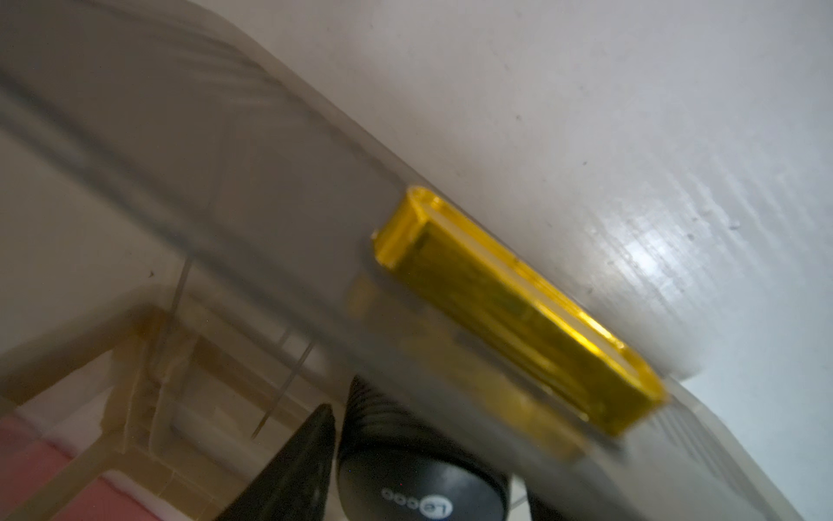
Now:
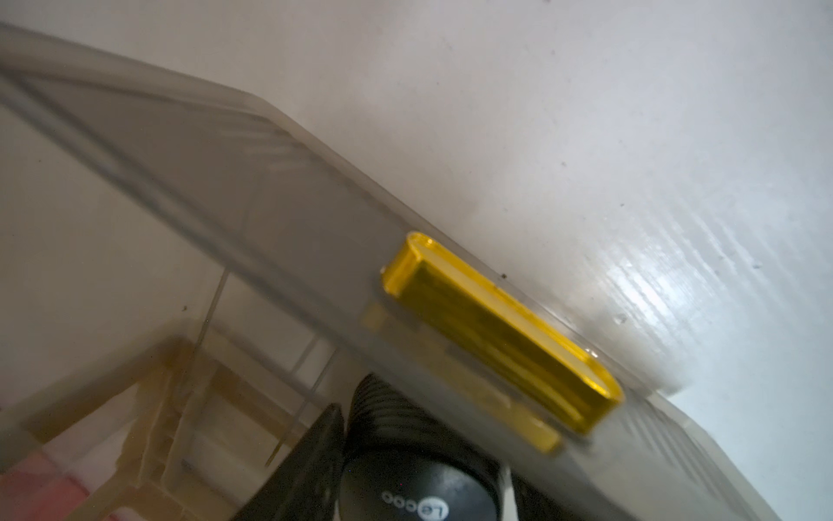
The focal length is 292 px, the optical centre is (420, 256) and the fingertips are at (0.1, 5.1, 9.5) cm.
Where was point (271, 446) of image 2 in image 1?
[257, 418]
